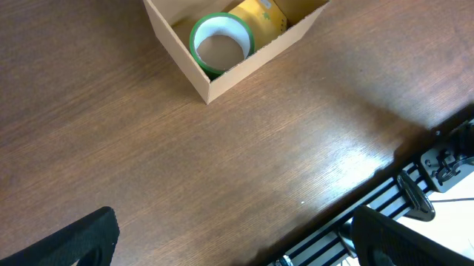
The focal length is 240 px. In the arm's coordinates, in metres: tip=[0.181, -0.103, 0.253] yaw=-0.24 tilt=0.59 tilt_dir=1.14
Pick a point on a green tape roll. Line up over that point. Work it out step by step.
Green tape roll: at (223, 23)
Where the gripper would land: (213, 177)
Gap right in the picture ≈ 0.006 m
Gap up in the picture ≈ 0.223 m
Picture right, in the arm's axes = (cos(yaw), sin(yaw)) = (cos(-0.24), sin(-0.24)) = (0.971, -0.238)
Picture up, in the arm's axes = (-sin(yaw), cos(yaw)) = (0.238, 0.971)
Move = gap right × picture right + gap up × picture up = 0.006 × (0.971, -0.238) + 0.223 × (0.238, 0.971) = (0.059, 0.215) m
Target = tip + move = (0.181, -0.103) + (0.059, 0.215) = (0.240, 0.112) m
Length of the move = √(0.059² + 0.215²) = 0.223 m
Lined up before moving (within 0.02 m)? 0.223 ≥ 0.02, so no
